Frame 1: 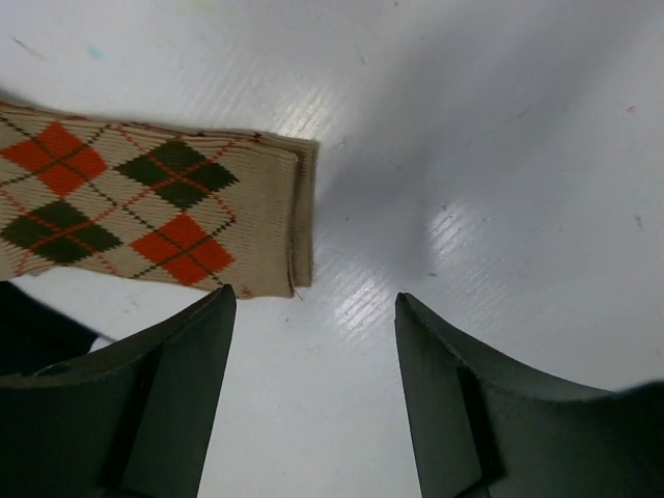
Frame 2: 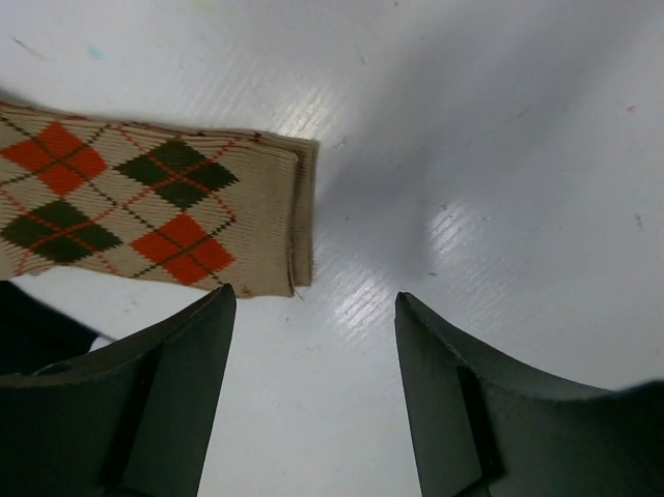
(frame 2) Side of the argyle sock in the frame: left.
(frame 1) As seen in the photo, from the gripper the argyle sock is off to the left.
